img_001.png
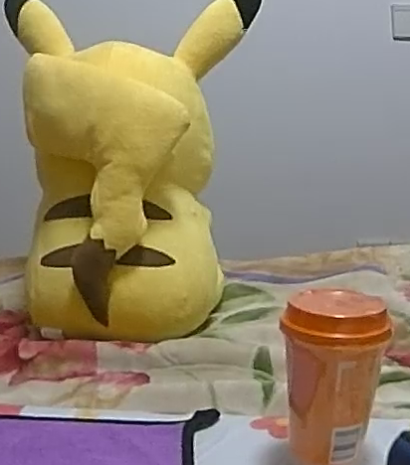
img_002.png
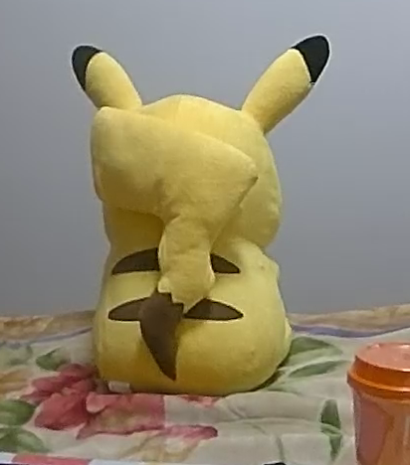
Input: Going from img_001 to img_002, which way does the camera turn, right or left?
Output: Left.
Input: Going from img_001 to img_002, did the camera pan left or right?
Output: Left.
